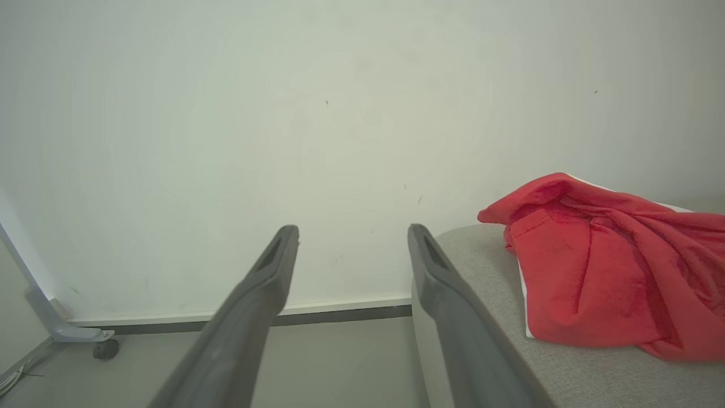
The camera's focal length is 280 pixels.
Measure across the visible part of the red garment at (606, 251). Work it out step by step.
Real size ~ 15.4 cm
Edges: (592, 346), (615, 192)
Size in pixels = sqrt((615 - 592)**2 + (346 - 192)**2) = 156 px
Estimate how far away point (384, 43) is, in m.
0.534
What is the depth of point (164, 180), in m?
0.664
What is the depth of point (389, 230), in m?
0.693
